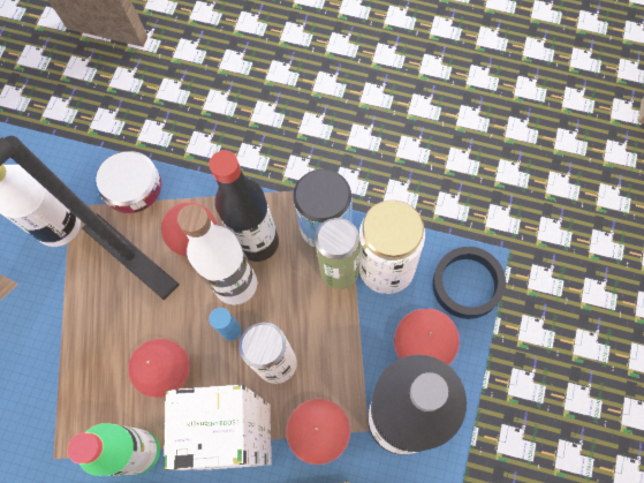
Along the camera's viewing axis, the bottle at (243, 208) is 0.705 m out.
In this image, the depth of the spot at (91, 158) is roughly 0.924 m.
The spot at (300, 209) and the spot at (569, 339) differ in depth, and the closer of them is the spot at (300, 209).
Measured from the camera, the spot at (2, 282) is 0.705 m away.
Of the spot at (621, 307) and the spot at (343, 446), the one with the larger depth is the spot at (621, 307).
The range from the camera to the spot at (371, 111) is 1.988 m.
